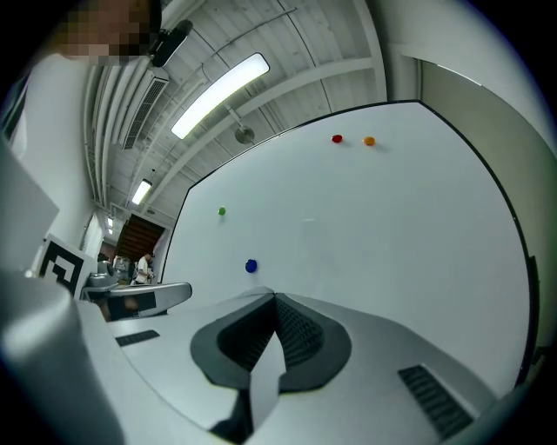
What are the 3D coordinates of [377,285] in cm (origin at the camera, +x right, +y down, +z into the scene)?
(14.8, 9.4, 15.7)

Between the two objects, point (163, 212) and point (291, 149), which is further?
point (163, 212)

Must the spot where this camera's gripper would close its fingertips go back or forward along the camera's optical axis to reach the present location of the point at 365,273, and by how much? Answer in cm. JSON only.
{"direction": "forward", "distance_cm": 6.7}

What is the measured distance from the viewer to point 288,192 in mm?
316

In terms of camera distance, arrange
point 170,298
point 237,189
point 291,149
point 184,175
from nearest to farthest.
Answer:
point 170,298
point 291,149
point 237,189
point 184,175

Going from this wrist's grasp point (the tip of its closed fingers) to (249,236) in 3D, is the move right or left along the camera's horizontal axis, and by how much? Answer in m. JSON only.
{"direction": "left", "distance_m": 0.063}

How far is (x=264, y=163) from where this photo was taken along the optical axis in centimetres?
42.6

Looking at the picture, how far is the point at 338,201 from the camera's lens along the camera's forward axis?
0.805 feet

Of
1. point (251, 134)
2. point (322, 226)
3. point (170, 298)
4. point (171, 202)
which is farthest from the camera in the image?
point (171, 202)

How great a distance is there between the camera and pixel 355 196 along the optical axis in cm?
23.1

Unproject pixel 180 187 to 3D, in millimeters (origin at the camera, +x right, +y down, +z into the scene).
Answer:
(-1850, -678, 2121)

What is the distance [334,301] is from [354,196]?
0.628ft

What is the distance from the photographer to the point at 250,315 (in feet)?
0.242

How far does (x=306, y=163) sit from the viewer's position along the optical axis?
0.330m

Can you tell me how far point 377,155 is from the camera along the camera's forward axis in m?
0.239

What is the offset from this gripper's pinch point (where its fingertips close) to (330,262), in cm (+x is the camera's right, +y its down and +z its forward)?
(9.5, 1.4, 10.0)

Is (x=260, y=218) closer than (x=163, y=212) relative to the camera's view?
Yes

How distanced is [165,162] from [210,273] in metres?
2.350

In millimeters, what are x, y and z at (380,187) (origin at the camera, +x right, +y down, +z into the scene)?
(199, -69, 212)

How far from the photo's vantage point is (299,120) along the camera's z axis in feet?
4.340

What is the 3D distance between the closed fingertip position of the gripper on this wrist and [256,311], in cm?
2.9

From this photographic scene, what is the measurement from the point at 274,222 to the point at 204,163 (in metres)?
2.025

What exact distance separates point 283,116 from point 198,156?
1280 mm

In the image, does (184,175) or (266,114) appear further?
(184,175)

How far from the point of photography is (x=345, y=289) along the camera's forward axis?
17.7 cm

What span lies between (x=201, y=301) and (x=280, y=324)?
13.15 inches

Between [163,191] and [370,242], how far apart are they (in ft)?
10.850
